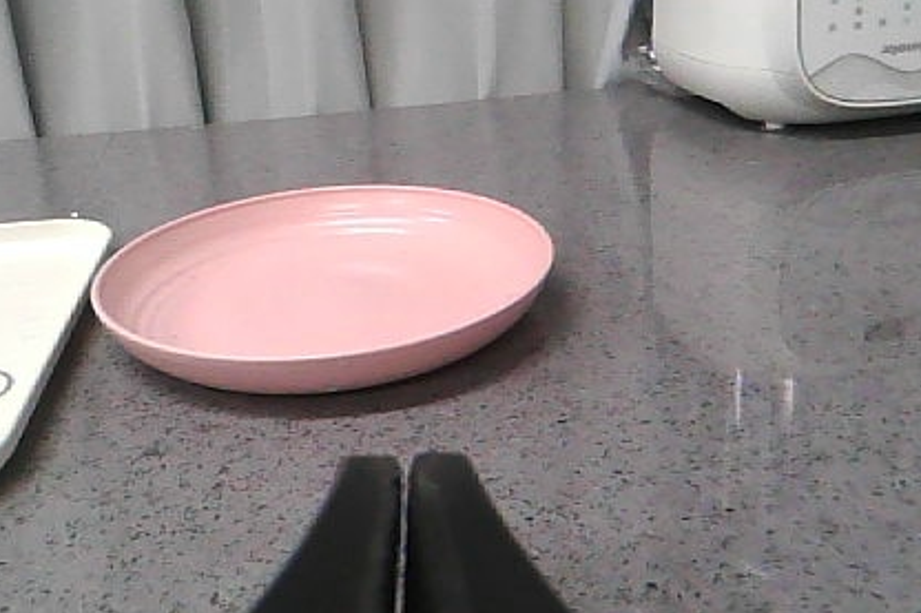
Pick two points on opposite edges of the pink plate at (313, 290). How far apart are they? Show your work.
True size ≈ 18.8 cm
Endpoints: (98, 314), (549, 264)
Size in pixels = √((549 − 98)² + (314 − 264)²) = 454 px
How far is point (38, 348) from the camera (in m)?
0.462
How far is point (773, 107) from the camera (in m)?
0.700
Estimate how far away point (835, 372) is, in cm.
41.1
